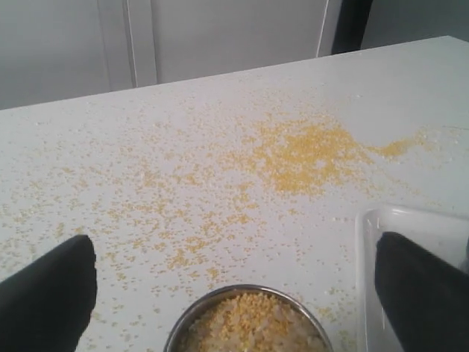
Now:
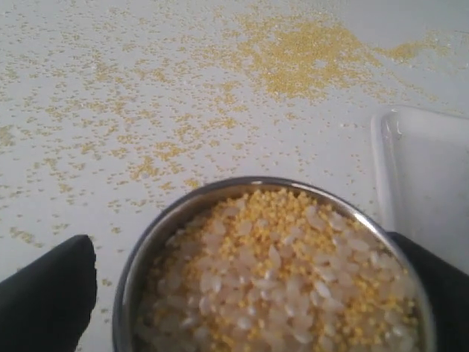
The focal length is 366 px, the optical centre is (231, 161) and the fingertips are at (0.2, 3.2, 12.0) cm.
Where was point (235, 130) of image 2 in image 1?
[247, 225]
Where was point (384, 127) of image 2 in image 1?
[366, 223]
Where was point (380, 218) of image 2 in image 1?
[356, 303]
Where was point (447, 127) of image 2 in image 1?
[421, 220]
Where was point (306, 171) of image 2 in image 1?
[301, 261]
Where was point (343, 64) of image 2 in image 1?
[339, 163]
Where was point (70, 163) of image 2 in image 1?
[124, 256]
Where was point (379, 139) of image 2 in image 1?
[360, 233]
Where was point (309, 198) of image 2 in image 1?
[276, 299]
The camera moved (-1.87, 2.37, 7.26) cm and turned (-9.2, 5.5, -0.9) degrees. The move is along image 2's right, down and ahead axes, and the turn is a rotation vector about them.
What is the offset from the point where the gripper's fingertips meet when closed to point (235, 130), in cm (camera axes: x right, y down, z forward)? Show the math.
In image 1: (247, 225)
Lens distortion: small
Without the rotation = (247, 225) rotated by (9.2, -5.5, 0.9) degrees = (211, 166)
Parallax in y = 166 − 130 = 36 px
Pixels from centre = 166 − 161 = 5 px
Depth = (focal length × move down − pixels from centre × move ahead) ÷ parallax = (366 × 2.37 − 5 × 7.26) ÷ 36 = (867.42 − 36.3) ÷ 36 = 831.12 ÷ 36 = 23.1 cm
Right of the camera = (x − centre x) × depth ÷ focal length = (235 − 231) × 23.1 ÷ 366 = 0.3 cm
Down from the camera = (y − centre y) × depth ÷ focal length = (130 − 161) × 23.1 ÷ 366 = -2.0 cm
Offset = (right, down, depth) − fingertips = (0.3, -2.0, 23.1) − (0.2, 3.2, 12.0) = (0.1, -5.2, 11.1) cm
Would the fingertips close on that exact spot? no
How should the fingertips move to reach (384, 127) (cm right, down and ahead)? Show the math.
In image 1: (366, 223)
Lens distortion: small
Without the rotation = (366, 223) rotated by (9.2, -5.5, 0.9) degrees = (325, 164)
Parallax in x = 325 − 384 = -59 px
Pixels from centre = 325 − 231 = 94 px
Depth = (focal length × move right − pixels from centre × move ahead) ÷ parallax = (366 × (-1.87) − 94 × 7.26) ÷ (-59) = (-684.42 − 682.44) ÷ (-59) = -1366.86 ÷ (-59) = 23.2 cm
Right of the camera = (x − centre x) × depth ÷ focal length = (384 − 231) × 23.2 ÷ 366 = 9.7 cm
Down from the camera = (y − centre y) × depth ÷ focal length = (127 − 161) × 23.2 ÷ 366 = -2.2 cm
Offset = (right, down, depth) − fingertips = (9.7, -2.2, 23.2) − (0.2, 3.2, 12.0) = (9.5, -5.4, 11.2) cm
Would the fingertips close on that exact spot? no
